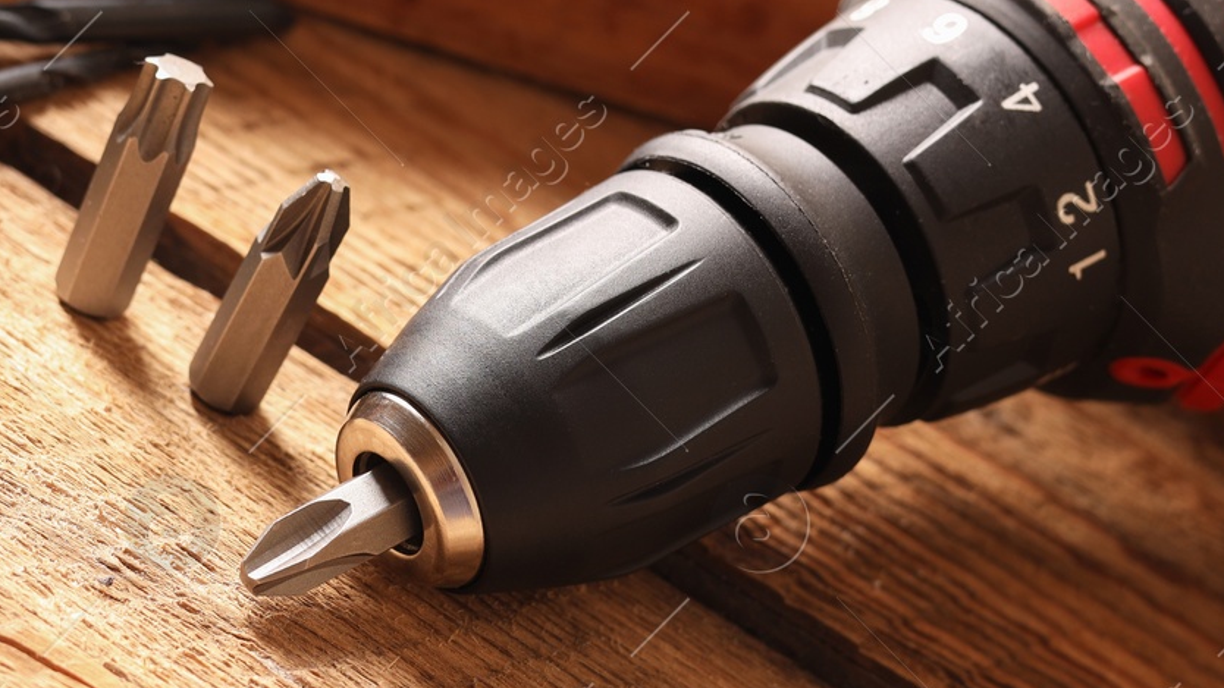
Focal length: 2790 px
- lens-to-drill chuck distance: 25.7 centimeters
